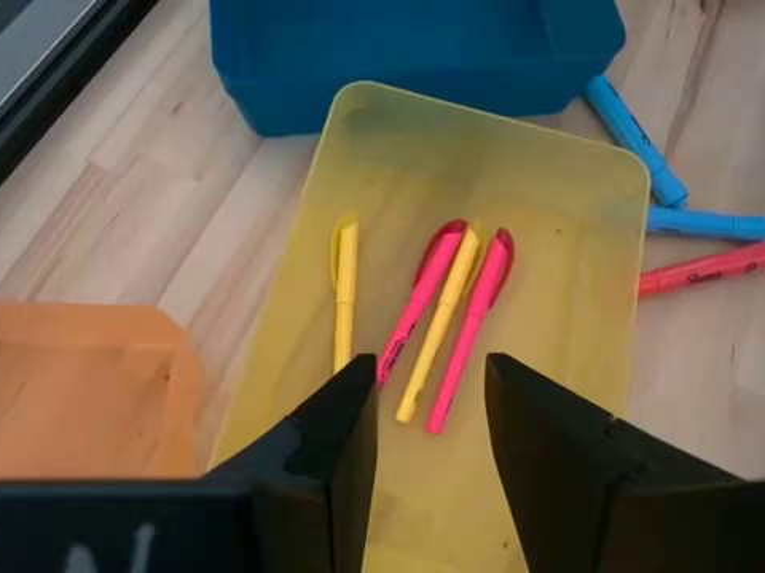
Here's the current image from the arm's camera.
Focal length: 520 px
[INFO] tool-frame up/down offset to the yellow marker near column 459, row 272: down by 44 mm
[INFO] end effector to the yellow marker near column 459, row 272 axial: 212 mm
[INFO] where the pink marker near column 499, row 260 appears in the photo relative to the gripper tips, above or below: above
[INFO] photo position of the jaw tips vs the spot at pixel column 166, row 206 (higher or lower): lower
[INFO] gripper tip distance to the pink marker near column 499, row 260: 230 mm
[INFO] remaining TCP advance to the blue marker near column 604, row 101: 302 mm
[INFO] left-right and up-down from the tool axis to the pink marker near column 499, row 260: right by 60 mm and down by 38 mm
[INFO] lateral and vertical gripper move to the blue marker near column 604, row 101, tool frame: right by 146 mm and up by 58 mm
